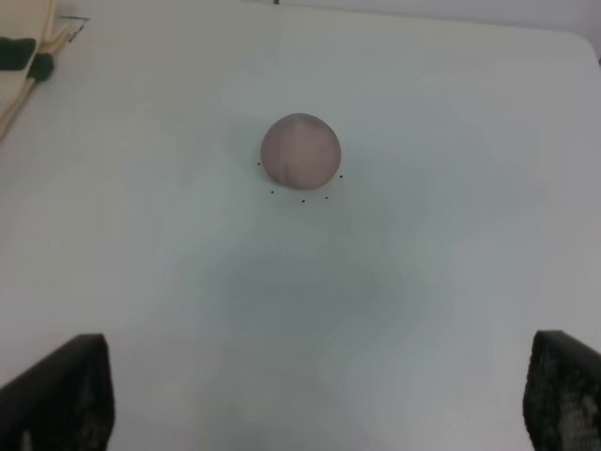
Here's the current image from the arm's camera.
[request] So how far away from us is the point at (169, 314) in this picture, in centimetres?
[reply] approximately 40.0 cm
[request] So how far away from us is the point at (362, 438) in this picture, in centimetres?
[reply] approximately 34.9 cm
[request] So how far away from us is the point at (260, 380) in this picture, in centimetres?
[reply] approximately 37.0 cm
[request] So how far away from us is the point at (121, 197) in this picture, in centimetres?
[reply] approximately 46.8 cm
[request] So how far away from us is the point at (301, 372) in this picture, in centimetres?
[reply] approximately 37.4 cm
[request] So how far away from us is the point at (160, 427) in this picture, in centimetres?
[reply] approximately 35.0 cm
